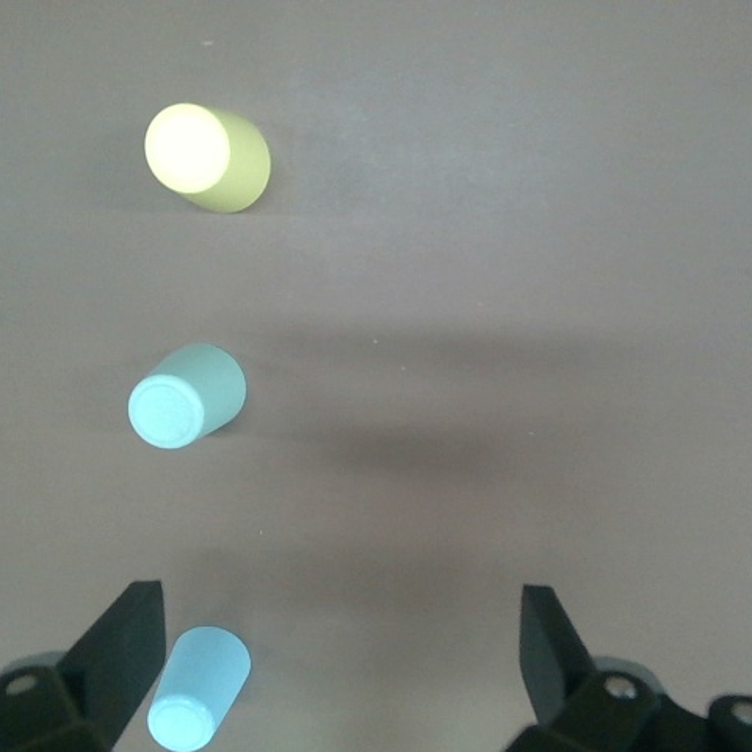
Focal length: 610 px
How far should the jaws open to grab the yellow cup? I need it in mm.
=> roughly 62 millimeters
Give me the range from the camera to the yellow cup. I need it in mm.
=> roughly 396 millimeters
